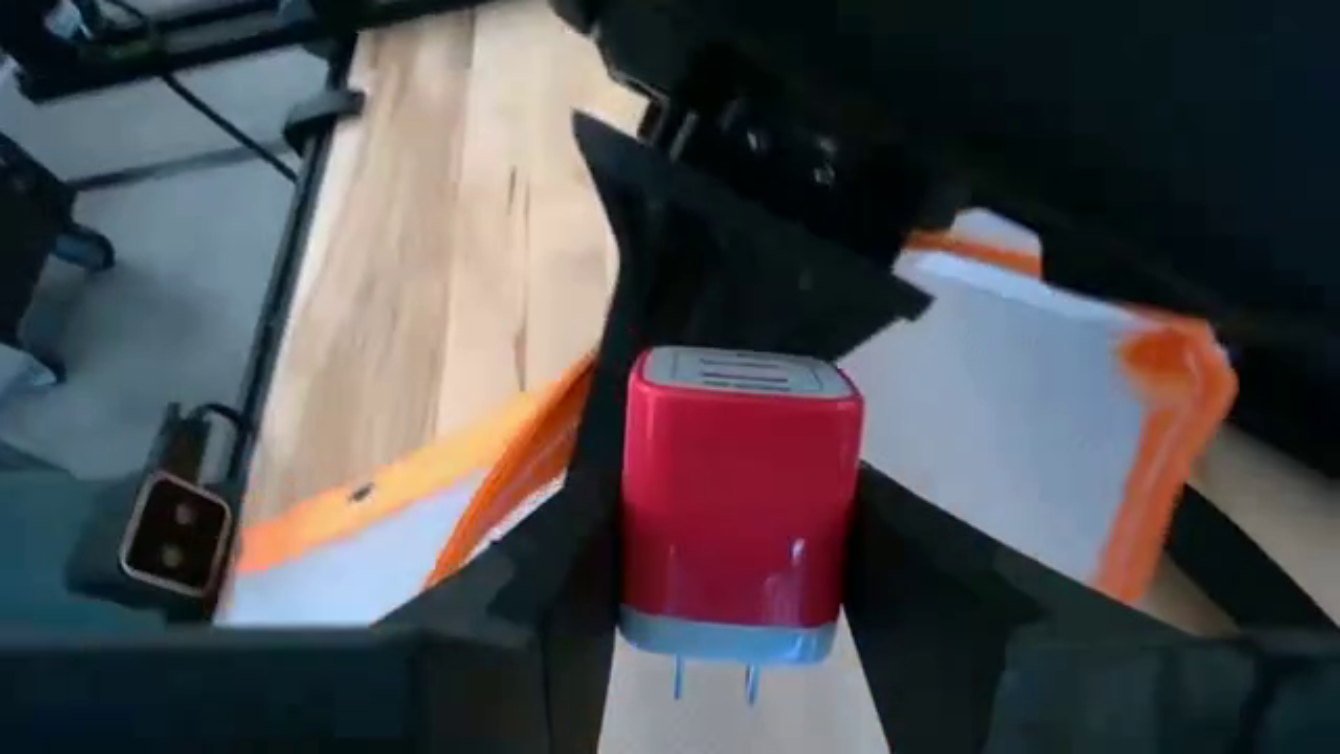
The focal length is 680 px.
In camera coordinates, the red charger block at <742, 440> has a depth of 8 centimeters.
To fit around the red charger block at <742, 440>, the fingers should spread 3 centimeters.
